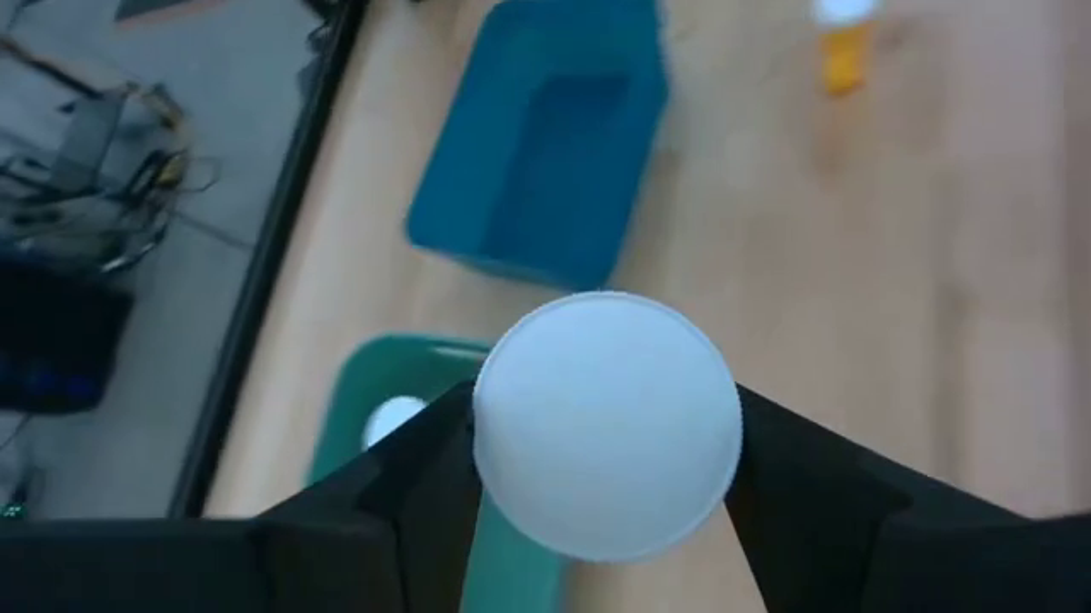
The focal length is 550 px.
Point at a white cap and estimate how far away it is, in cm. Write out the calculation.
Location: (607, 414)
Edge pixels: (607, 293), (607, 561)
Apparent size = 561 − 293 = 268 px
Actual size ≈ 4.4 cm
Distance from the camera = focal length × actual size / apparent size = 550 × 4.4 / 268 = 9.0 cm
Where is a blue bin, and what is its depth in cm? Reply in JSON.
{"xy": [524, 201], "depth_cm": 39.7}
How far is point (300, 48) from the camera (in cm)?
218.5
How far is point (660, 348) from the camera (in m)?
0.09
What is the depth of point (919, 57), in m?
0.31
